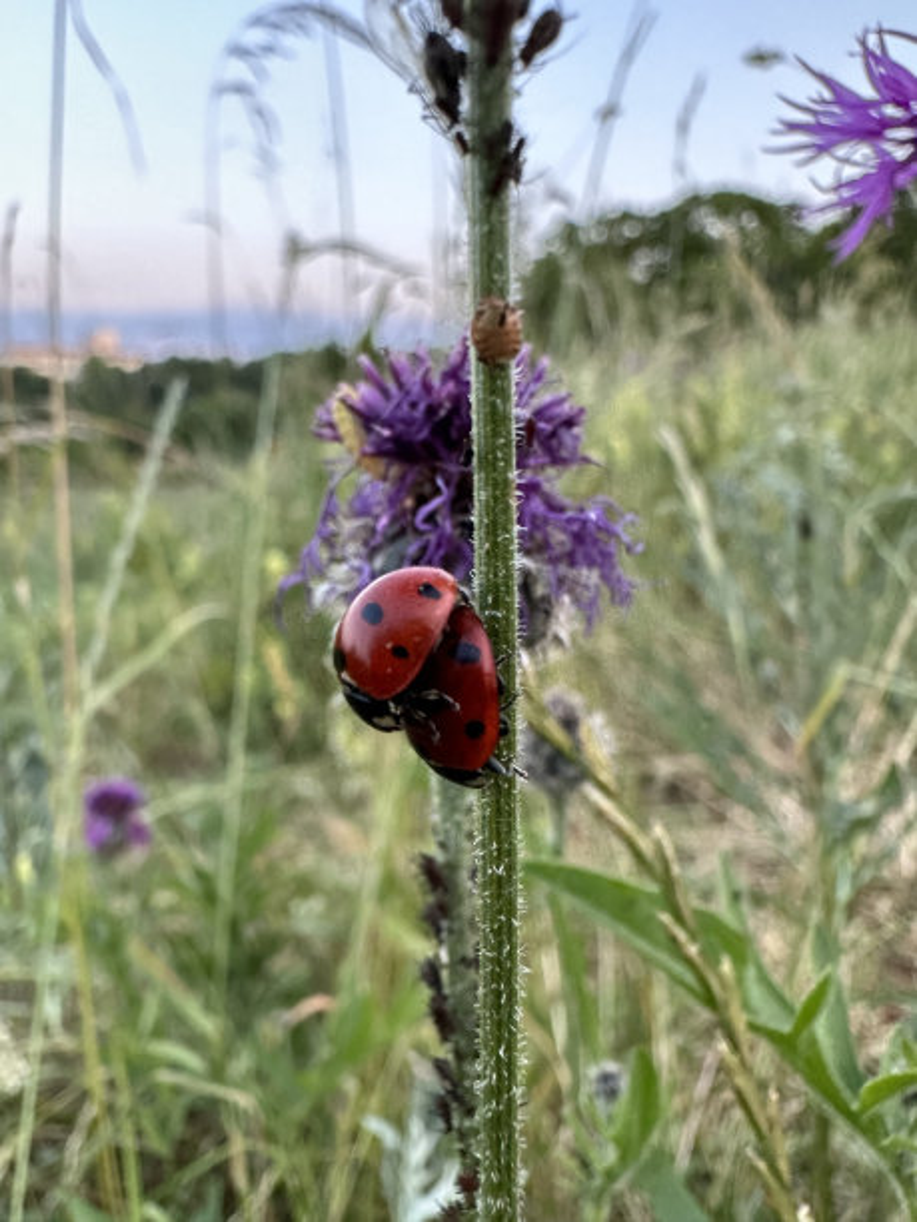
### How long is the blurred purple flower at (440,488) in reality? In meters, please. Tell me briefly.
Estimated 0.041m.

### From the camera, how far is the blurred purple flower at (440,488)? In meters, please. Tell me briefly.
The depth is 0.220m.

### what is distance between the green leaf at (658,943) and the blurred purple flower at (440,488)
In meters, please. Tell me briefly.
Roughly 0.059m in a straight line.

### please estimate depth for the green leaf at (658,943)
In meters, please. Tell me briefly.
Approximately 0.216m.

